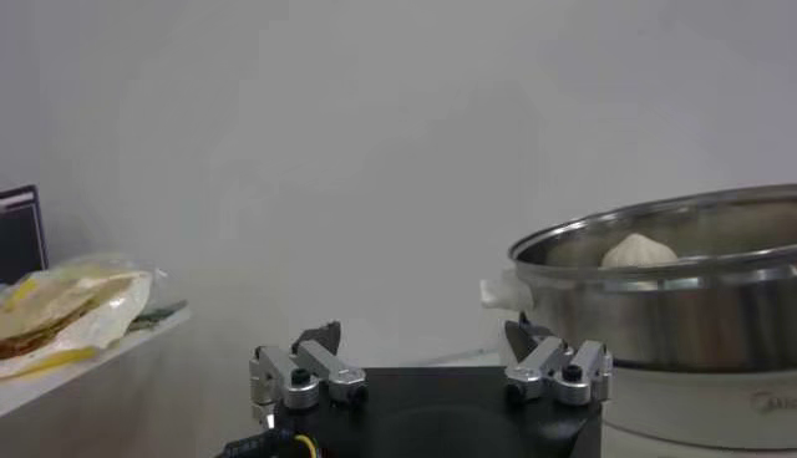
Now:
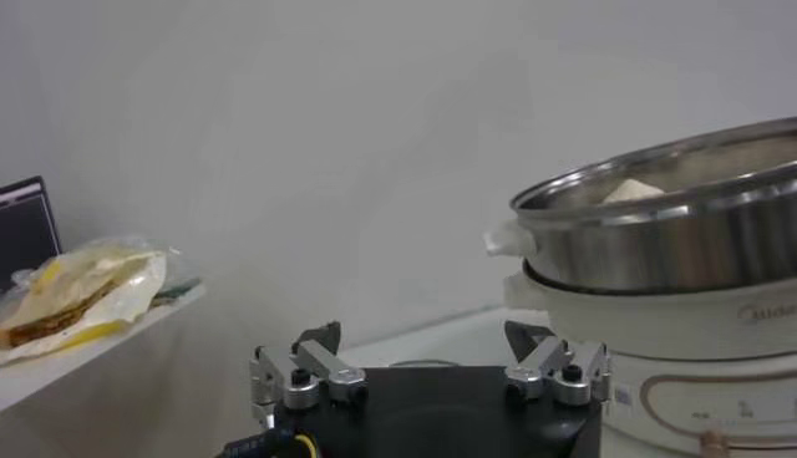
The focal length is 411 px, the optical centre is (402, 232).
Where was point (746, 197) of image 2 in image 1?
[762, 274]
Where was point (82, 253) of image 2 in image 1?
[62, 271]
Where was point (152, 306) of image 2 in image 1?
[130, 331]
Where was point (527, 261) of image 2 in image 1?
[524, 314]
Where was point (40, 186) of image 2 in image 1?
[33, 195]
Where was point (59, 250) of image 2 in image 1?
[44, 262]
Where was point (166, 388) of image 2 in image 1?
[141, 412]
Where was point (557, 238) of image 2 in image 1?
[556, 296]
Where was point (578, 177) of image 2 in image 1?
[581, 226]
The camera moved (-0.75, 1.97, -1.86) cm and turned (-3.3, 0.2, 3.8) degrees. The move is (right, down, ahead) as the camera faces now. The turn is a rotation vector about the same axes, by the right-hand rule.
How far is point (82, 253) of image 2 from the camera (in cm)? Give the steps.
Same point in image 1: (62, 271)
Lens distortion: small
Corrected for the turn = (62, 271) rotated by (3.3, -0.2, -3.8) degrees = (64, 270)
Disparity in x = 64 − 82 = -18 px
Pixels from centre = 64 − 402 = -338 px
Depth = (focal length × move right − pixels from centre × move ahead) ÷ disparity = (411 × (-0.75) − (-338) × (-1.86)) ÷ (-18) = (-308.25 − 628.68) ÷ (-18) = -936.93 ÷ (-18) = 52.1 cm
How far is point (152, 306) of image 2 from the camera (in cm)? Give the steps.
Same point in image 1: (130, 331)
Lens distortion: small
Corrected for the turn = (130, 331) rotated by (3.3, -0.2, -3.8) degrees = (138, 324)
Disparity in y = 324 − 306 = 18 px
Pixels from centre = 324 − 232 = 92 px
Depth = (focal length × move down − pixels from centre × move ahead) ÷ disparity = (411 × 1.97 − 92 × (-1.86)) ÷ 18 = (809.67 − (-171.12)) ÷ 18 = 980.79 ÷ 18 = 54.5 cm
